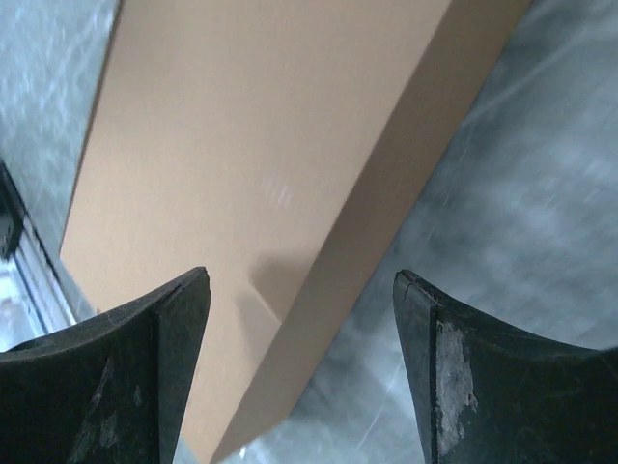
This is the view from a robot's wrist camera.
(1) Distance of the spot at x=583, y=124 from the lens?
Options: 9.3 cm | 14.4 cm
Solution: 14.4 cm
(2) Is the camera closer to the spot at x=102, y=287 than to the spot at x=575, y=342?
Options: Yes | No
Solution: No
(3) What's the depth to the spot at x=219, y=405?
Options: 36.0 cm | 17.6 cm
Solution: 17.6 cm
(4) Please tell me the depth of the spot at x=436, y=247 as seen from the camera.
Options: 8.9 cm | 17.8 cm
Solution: 17.8 cm
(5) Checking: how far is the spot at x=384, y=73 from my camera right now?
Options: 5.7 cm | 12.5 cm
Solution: 12.5 cm
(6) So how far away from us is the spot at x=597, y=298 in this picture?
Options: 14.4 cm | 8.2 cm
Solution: 14.4 cm
